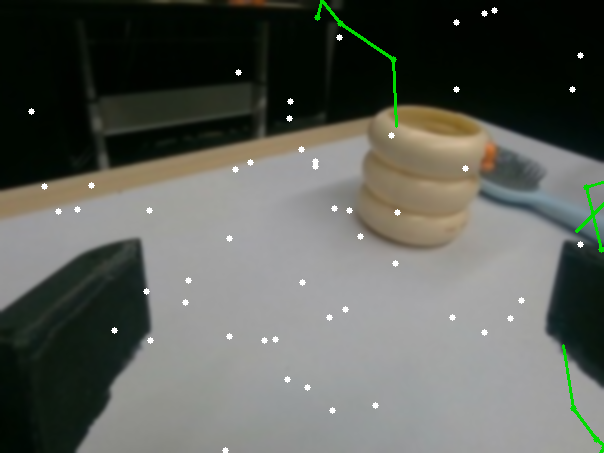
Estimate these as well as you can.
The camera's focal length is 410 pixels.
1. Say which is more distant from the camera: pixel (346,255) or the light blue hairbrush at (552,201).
light blue hairbrush at (552,201)
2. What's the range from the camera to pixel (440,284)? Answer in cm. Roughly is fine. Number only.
32
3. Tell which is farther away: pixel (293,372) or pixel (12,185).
pixel (12,185)
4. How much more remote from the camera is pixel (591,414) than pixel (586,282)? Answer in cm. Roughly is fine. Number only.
15
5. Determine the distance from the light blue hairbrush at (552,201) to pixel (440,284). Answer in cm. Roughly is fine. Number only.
20
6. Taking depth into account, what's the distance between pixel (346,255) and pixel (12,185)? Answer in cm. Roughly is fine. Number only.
140
